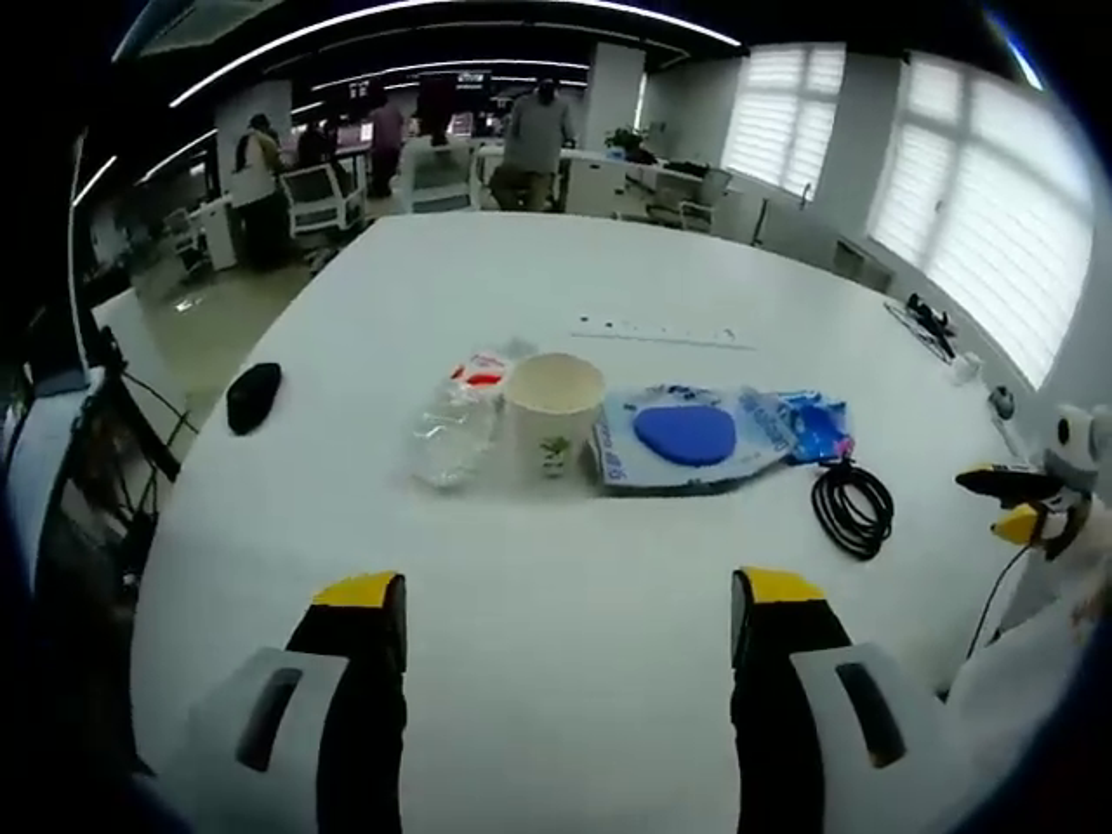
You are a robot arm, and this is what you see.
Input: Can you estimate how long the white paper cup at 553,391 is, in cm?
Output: It comes to about 9.5 cm.
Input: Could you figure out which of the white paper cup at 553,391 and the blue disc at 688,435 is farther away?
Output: Probably the blue disc.
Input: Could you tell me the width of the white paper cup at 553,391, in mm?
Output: Just about 66 mm.
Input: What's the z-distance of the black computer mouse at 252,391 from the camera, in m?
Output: I'd say 0.288 m.
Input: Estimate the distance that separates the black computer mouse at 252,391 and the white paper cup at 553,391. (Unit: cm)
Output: They're about 33.1 cm apart.
